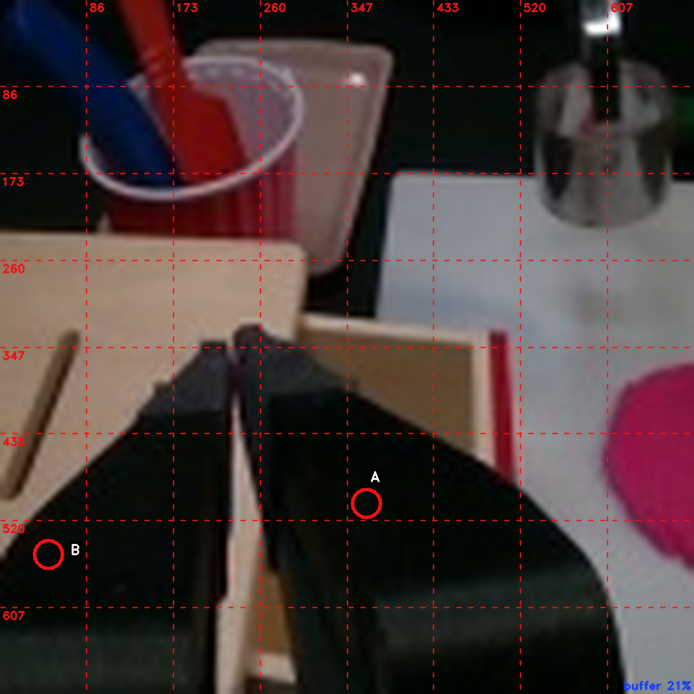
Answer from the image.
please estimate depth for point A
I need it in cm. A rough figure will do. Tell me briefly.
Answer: Approximately 9 centimeters.
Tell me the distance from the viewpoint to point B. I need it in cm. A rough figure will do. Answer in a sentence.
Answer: The camera is 8 centimeters from point B.
